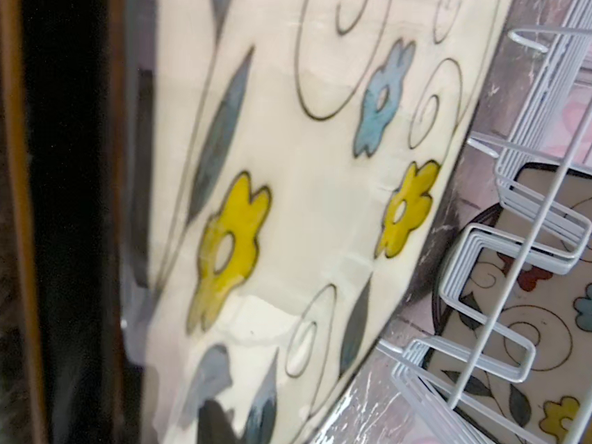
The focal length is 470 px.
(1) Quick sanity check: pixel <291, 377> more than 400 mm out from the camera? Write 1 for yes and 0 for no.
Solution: 0
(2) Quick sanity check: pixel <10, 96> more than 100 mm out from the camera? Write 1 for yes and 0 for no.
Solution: 0
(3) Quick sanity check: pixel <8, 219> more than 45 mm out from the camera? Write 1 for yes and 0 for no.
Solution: 1
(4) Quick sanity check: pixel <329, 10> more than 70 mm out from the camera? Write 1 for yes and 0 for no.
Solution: 1
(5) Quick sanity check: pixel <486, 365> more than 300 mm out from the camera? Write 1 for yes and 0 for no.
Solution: 1
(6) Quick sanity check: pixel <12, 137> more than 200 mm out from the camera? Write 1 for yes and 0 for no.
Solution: 0
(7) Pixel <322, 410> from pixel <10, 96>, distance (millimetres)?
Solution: 191 mm.
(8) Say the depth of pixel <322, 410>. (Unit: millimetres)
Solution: 226 mm.
